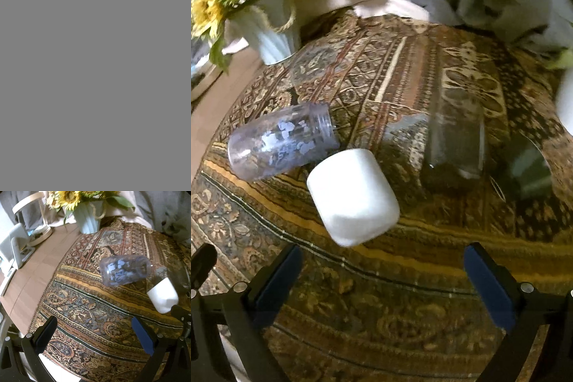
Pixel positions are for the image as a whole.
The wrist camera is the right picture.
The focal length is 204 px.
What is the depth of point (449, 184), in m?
0.175
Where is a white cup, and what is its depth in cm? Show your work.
Location: (353, 196)
Opposite edges: (332, 155), (373, 238)
Size in the image = √((373 − 332)² + (238 − 155)²) = 93 px
Real size ≈ 7.2 cm
Depth = focal length × real size ÷ size in the image = 204 × 7.2 ÷ 93 = 15.8 cm
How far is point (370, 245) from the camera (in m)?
0.193
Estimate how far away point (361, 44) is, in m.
0.331
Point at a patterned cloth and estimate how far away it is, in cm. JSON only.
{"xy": [412, 290], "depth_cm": 17.4}
